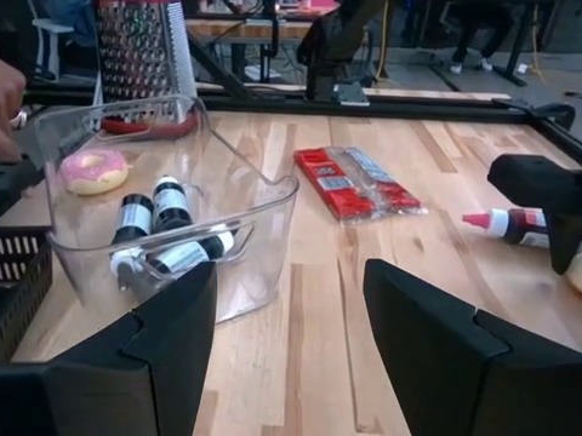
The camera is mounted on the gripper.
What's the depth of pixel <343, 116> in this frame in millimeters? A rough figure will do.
Close to 712 millimeters.
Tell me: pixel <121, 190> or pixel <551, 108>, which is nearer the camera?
The closer one is pixel <121, 190>.
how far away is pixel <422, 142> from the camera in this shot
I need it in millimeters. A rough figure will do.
It's roughly 632 millimeters from the lens.
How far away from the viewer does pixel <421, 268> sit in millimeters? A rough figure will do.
Roughly 381 millimeters.
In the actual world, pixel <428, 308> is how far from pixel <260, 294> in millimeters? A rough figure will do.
approx 253 millimeters
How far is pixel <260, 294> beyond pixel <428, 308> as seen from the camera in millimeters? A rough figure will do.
About 243 millimeters further away.
